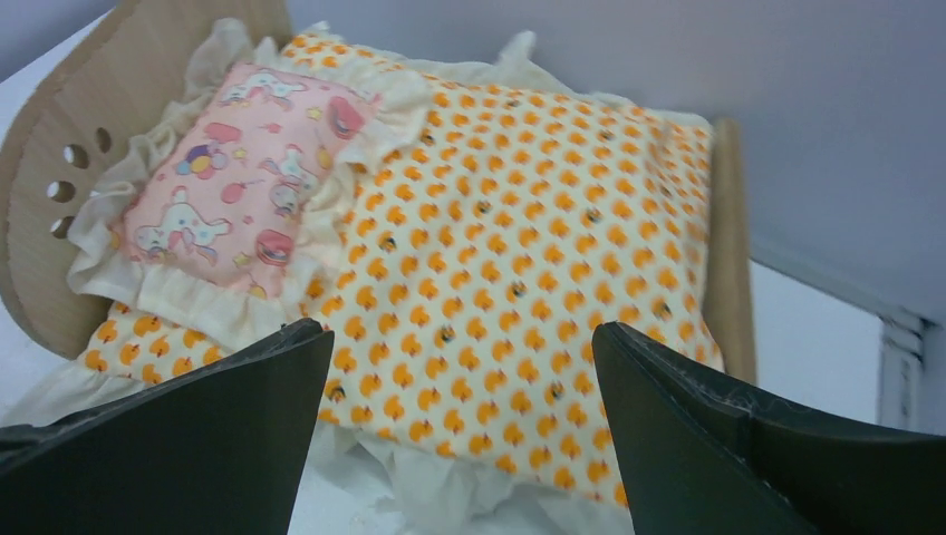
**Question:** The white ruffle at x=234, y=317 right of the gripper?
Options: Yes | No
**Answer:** No

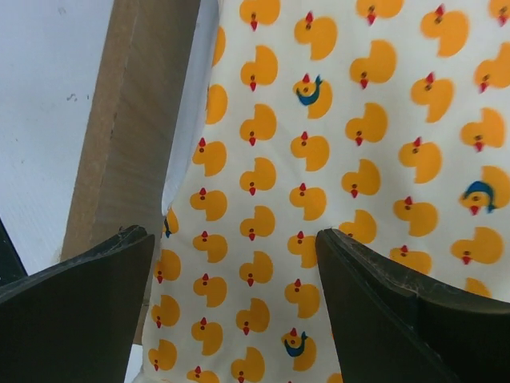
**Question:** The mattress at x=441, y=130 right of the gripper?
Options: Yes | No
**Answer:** Yes

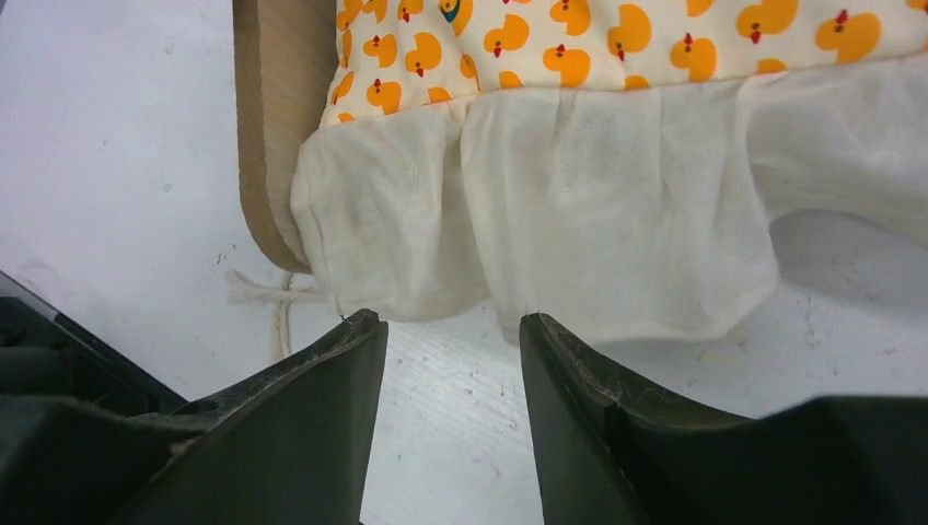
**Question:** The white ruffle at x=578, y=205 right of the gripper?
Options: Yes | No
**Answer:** Yes

